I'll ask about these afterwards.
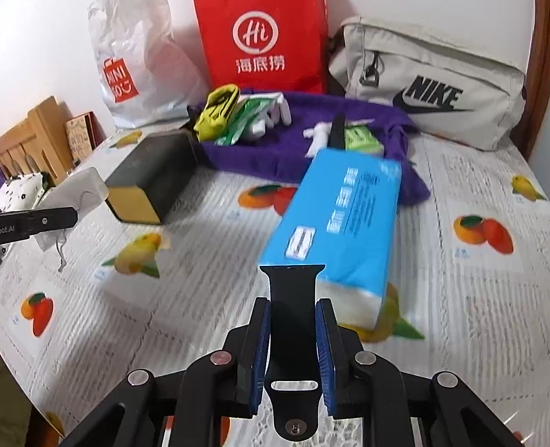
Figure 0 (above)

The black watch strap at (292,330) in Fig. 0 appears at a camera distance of 0.12 m.
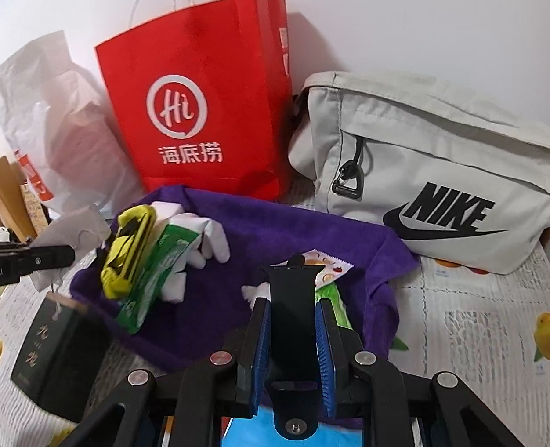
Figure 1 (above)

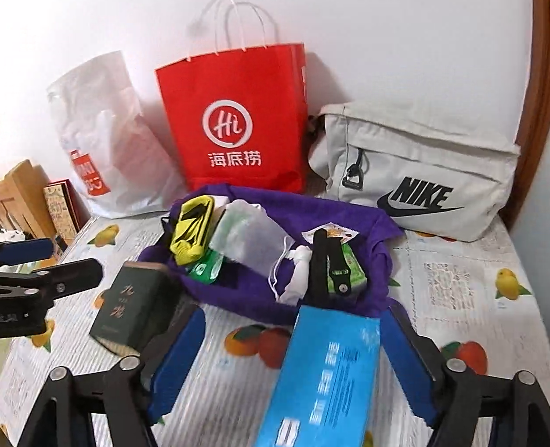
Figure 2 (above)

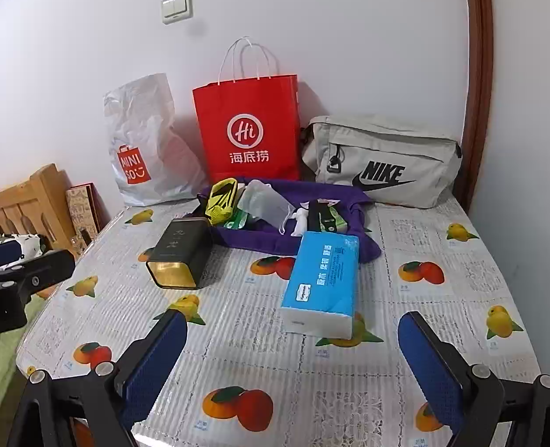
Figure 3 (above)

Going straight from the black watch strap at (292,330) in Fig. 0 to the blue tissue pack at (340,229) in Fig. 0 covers 0.09 m.
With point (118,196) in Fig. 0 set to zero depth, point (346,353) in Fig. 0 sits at -0.20 m.
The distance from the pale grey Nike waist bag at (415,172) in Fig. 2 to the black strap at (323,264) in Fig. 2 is 0.19 m.
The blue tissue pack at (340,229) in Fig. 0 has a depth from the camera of 0.19 m.
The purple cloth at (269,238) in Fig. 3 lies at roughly 0.47 m from the camera.
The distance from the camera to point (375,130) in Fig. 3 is 0.53 m.
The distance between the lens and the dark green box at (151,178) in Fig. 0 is 0.28 m.
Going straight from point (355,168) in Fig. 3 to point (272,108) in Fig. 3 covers 0.23 m.
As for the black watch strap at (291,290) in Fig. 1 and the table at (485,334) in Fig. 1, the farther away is the table.
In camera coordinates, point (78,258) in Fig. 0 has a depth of 0.28 m.
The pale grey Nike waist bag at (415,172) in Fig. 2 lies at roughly 0.35 m from the camera.
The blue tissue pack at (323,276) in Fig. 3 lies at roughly 0.34 m from the camera.
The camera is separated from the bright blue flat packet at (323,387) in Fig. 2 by 0.20 m.
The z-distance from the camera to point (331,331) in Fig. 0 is 0.09 m.
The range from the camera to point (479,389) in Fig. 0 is 0.13 m.
